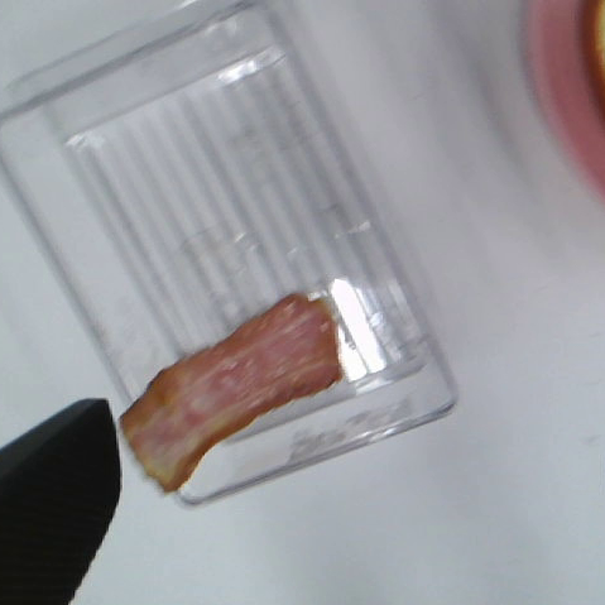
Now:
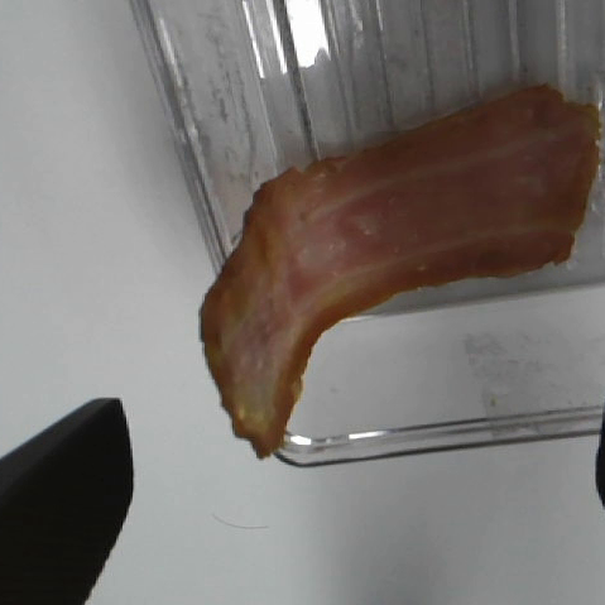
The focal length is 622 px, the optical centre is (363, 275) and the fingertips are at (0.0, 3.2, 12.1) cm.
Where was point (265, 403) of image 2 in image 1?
[167, 467]
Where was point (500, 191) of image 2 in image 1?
[293, 350]
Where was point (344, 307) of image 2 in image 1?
[224, 430]
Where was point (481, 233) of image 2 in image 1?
[289, 374]
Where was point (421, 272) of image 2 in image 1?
[265, 402]
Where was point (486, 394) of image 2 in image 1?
[294, 453]
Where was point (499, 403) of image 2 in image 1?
[299, 455]
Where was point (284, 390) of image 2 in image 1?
[182, 467]
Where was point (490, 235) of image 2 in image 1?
[294, 374]
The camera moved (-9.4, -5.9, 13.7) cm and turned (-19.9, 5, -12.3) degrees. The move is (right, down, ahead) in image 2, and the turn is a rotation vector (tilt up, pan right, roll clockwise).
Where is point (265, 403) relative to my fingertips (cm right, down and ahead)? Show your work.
In image 1: (167, 467)
Lens distortion: small
With the camera's turn undone = (167, 467) rotated by (19.9, -5, 12.3) degrees = (99, 198)
Shift in y = 198 − 403 = -205 px
Pixels from centre = 198 − 275 = -77 px
Depth = (focal length × move down − pixels from centre × move ahead) ÷ shift = (622 × (-5.9) − (-77) × 13.7) ÷ (-205) = (-3669.8 − (-1054.9)) ÷ (-205) = -2614.9 ÷ (-205) = 12.8 cm
Right of the camera = (x − centre x) × depth ÷ focal length = (265 − 363) × 12.8 ÷ 622 = -2.0 cm
Down from the camera = (y − centre y) × depth ÷ focal length = (403 − 275) × 12.8 ÷ 622 = 2.6 cm
From the fingertips = (right, down, depth) − fingertips = (-2.0, 2.6, 12.8) − (0.0, 3.2, 12.1) = (-2.0, -0.6, 0.7) cm
Would closing now pinch that exact spot? maybe
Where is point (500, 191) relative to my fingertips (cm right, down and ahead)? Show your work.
In image 1: (293, 350)
Lens distortion: small
With the camera's turn undone = (293, 350) rotated by (19.9, -5, 12.3) degrees = (244, 109)
Shift in x = 244 − 500 = -256 px
Pixels from centre = 244 − 363 = -119 px
Depth = (focal length × move right − pixels from centre × move ahead) ÷ shift = (622 × (-9.4) − (-119) × 13.7) ÷ (-256) = (-5846.8 − (-1630.3)) ÷ (-256) = -4216.5 ÷ (-256) = 16.5 cm
Right of the camera = (x − centre x) × depth ÷ focal length = (500 − 363) × 16.5 ÷ 622 = 3.6 cm
Down from the camera = (y − centre y) × depth ÷ focal length = (191 − 275) × 16.5 ÷ 622 = -2.2 cm
From the fingertips = (right, down, depth) − fingertips = (3.6, -2.2, 16.5) − (0.0, 3.2, 12.1) = (3.6, -5.4, 4.4) cm
Would closing now pinch that exact spot? no
